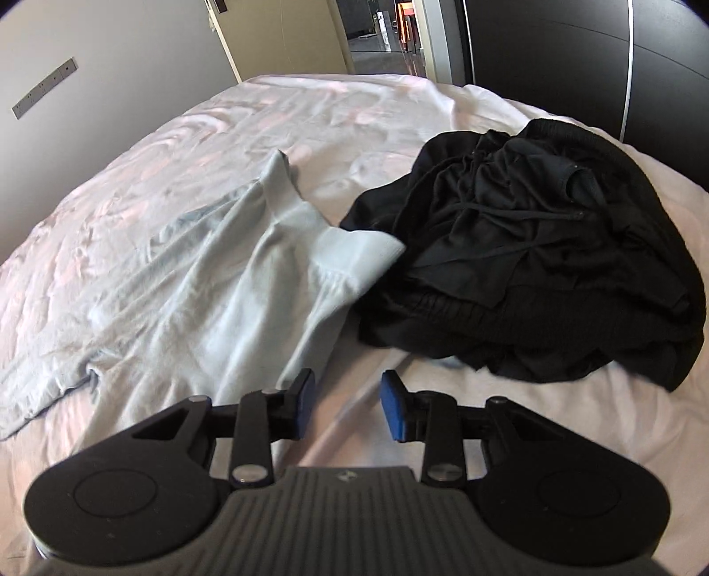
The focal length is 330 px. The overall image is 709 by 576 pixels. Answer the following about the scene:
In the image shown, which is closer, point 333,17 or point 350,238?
point 350,238

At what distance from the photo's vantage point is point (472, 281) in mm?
173

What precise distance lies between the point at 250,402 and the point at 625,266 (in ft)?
0.606

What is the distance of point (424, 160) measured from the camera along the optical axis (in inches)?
10.95

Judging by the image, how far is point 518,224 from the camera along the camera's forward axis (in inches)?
7.08

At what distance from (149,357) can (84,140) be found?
5.895 ft

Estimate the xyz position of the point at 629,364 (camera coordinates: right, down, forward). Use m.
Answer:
(0.161, 0.038, 0.137)

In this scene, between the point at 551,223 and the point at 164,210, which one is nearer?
the point at 551,223

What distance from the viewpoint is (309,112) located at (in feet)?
1.708

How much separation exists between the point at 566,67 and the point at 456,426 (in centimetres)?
146.3

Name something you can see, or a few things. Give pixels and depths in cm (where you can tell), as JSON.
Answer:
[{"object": "pale grey-blue garment", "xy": [221, 283], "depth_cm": 27.9}, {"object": "wall", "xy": [111, 66], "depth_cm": 104.6}, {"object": "dark wardrobe", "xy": [576, 48]}, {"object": "open door", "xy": [295, 37], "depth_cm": 146.6}]

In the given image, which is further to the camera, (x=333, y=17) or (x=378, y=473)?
(x=333, y=17)

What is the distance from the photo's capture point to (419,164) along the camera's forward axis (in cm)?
27.6

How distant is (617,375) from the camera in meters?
0.150

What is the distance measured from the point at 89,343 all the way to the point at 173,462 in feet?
1.057

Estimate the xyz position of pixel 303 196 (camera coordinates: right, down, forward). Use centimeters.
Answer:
(-5.0, -11.0, 34.5)

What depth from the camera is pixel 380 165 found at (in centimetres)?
35.3

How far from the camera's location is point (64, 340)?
31.1 centimetres
